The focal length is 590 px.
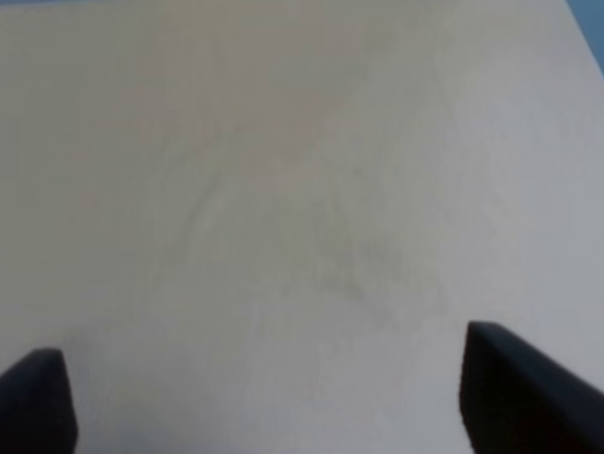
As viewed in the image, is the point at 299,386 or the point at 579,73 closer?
the point at 299,386

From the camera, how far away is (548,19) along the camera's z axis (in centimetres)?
56.0

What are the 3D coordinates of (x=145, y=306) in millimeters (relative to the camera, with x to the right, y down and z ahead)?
(-108, 55, 409)

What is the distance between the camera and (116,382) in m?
0.38

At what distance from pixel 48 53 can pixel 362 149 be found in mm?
300

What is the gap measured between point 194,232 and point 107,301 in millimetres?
77

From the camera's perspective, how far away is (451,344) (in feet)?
1.29

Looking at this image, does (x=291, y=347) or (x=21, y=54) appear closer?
(x=291, y=347)

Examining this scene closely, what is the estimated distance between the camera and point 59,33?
0.56m

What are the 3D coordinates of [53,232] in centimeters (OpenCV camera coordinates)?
(-18.4, 0.4, 44.2)

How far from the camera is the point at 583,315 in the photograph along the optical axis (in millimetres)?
402

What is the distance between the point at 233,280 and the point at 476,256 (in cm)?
17.6

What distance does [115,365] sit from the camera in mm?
387

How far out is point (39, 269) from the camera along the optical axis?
1.397ft

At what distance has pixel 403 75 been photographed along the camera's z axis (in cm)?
52.4

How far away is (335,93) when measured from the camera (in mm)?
513

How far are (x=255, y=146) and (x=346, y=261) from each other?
0.13m

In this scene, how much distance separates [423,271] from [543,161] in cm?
14.4

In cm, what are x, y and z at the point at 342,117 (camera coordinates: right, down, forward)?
(3.4, -9.2, 49.9)

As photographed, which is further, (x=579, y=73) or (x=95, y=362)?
(x=579, y=73)

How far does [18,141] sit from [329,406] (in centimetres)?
33.0
